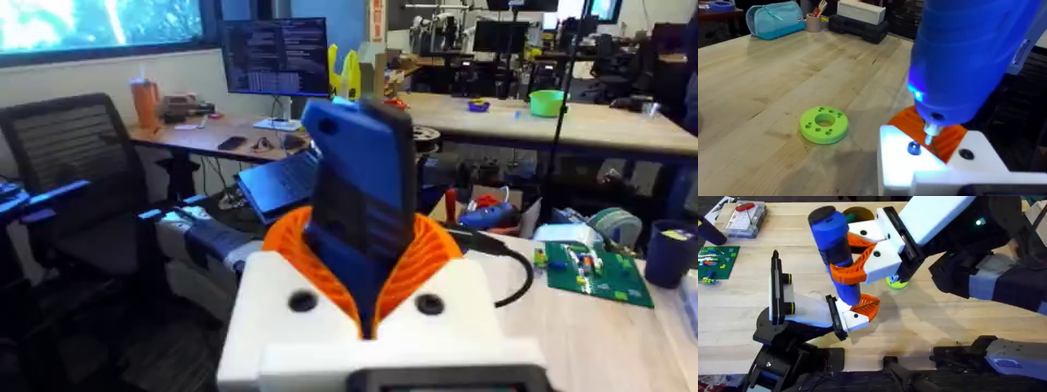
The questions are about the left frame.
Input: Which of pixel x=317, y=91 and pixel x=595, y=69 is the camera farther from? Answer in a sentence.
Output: I think pixel x=595, y=69.
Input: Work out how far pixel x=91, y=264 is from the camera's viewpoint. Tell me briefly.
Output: 1.54 metres, roughly.
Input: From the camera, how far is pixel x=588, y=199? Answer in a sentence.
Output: It's about 2.04 metres away.
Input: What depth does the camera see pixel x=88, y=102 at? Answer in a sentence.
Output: I'd say 1.83 metres.
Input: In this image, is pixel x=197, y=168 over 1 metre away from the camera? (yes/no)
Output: Yes
